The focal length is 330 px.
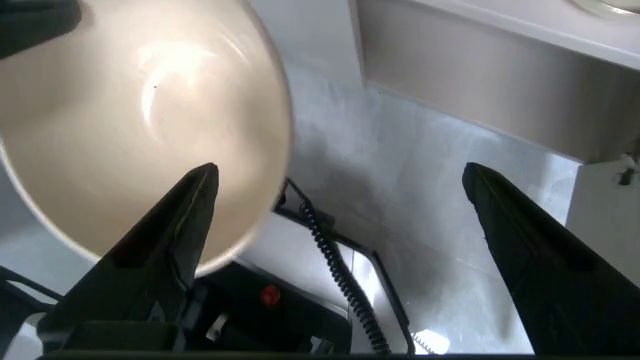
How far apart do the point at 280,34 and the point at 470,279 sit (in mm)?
565

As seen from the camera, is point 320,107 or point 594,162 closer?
point 594,162

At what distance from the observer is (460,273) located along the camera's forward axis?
2.132 ft

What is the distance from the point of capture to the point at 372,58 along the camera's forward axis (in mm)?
575

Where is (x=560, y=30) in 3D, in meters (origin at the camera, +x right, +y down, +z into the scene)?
(0.198, -0.121, 0.270)

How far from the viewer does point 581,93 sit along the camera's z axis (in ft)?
1.66

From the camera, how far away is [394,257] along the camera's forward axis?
2.227 feet

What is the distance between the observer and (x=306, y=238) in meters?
0.50

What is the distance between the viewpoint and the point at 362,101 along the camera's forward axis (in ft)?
2.31

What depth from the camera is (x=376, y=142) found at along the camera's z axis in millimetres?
694

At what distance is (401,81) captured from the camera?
565mm

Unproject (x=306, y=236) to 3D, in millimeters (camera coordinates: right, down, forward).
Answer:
(-19, 89, 502)

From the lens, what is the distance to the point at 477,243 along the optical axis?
646 millimetres

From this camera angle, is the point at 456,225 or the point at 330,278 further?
the point at 456,225

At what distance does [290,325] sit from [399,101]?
1.570ft

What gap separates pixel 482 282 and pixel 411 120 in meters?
0.35

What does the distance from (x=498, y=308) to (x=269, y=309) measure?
0.44m

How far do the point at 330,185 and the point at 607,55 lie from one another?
1.650 feet

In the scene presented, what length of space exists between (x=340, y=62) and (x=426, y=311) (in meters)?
0.51

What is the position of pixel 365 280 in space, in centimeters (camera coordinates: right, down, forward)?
(6.6, 14.6, 46.7)
